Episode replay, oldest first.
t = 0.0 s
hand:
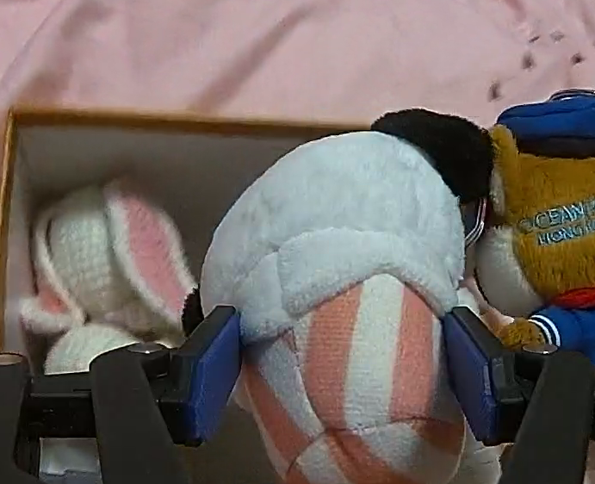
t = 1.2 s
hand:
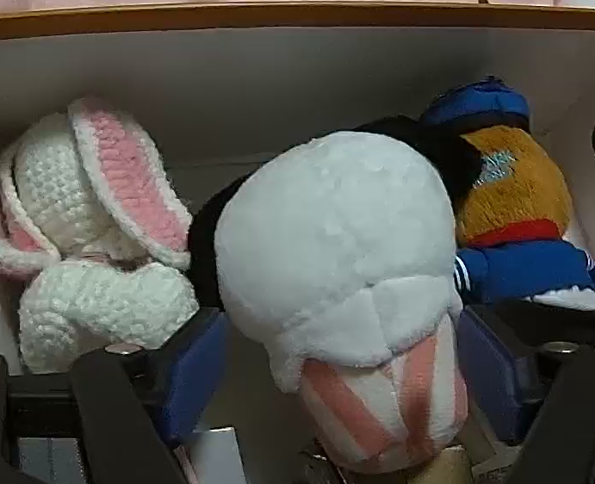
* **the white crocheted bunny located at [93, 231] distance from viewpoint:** 8.5 inches
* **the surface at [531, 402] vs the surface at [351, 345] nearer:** the surface at [531, 402]
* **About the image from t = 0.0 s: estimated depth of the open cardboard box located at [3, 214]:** 8.1 inches
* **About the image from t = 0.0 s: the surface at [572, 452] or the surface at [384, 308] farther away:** the surface at [384, 308]
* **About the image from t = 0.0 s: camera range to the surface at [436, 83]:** 15.8 inches
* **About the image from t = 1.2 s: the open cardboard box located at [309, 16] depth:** 8.4 inches
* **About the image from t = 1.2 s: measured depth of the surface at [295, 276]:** 7.8 inches
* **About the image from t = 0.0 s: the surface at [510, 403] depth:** 4.0 inches
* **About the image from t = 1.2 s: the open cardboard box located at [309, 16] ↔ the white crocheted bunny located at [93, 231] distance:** 4.1 inches
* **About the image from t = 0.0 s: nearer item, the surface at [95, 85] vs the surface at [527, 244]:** the surface at [527, 244]
